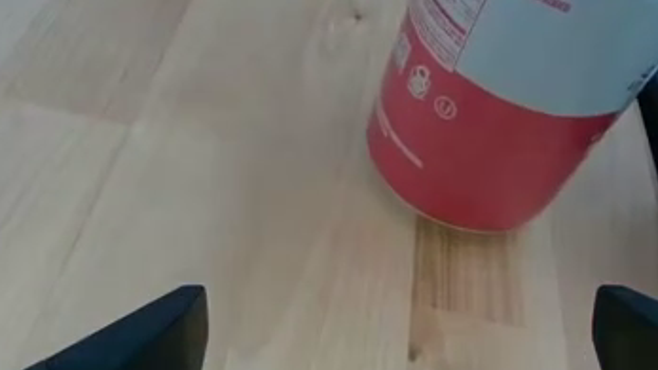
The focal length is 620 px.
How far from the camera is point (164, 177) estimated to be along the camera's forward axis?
0.189 m

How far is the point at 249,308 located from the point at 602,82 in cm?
10.7

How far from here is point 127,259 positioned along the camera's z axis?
6.69 inches

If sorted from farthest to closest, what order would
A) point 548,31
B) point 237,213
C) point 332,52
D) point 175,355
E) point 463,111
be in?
1. point 332,52
2. point 237,213
3. point 463,111
4. point 548,31
5. point 175,355

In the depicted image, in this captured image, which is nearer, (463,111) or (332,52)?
(463,111)

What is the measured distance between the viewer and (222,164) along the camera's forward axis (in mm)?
196

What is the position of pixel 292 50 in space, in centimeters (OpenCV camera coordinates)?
(-1.4, -5.1, 23.5)

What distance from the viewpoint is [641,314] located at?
0.089 m

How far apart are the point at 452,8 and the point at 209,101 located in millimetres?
95

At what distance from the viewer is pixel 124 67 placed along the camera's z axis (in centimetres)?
21.3

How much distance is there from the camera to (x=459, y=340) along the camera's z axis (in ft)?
0.575

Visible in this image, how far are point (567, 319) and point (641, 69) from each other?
3.18 inches

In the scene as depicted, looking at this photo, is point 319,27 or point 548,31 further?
point 319,27

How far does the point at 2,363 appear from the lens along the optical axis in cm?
14.7

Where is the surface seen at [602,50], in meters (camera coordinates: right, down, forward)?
(0.062, -0.031, 0.139)

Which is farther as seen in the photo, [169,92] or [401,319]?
[169,92]

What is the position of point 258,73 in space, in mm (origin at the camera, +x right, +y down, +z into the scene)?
(-25, -40, 224)

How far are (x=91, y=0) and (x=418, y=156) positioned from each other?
139mm

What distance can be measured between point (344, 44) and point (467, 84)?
0.097 m

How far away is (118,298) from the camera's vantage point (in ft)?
0.533

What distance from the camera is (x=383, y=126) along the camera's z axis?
18.9cm

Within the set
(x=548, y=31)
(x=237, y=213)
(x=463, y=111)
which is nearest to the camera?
(x=548, y=31)
